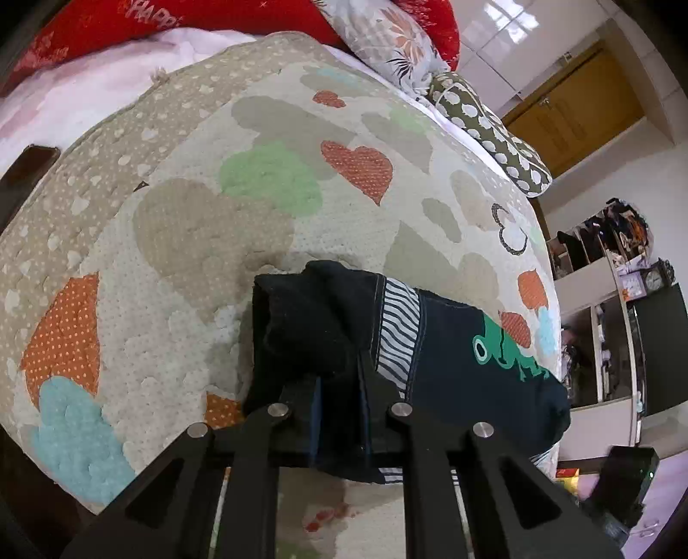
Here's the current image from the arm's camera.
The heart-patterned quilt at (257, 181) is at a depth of 205 millimeters.
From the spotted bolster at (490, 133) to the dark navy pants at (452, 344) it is 571 millimeters.
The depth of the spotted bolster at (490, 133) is 483 millimeters.
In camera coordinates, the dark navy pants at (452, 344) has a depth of 210 millimeters.
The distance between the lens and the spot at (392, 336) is 166 millimeters.
